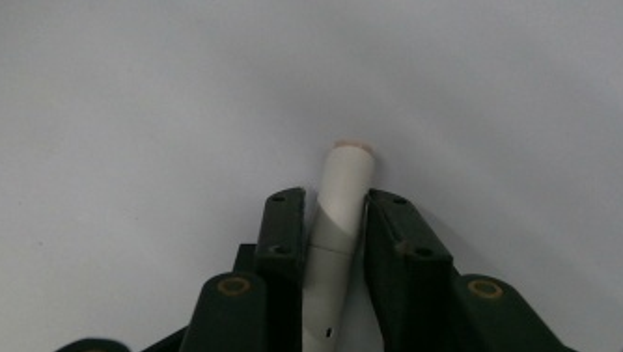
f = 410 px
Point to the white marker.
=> 342,192
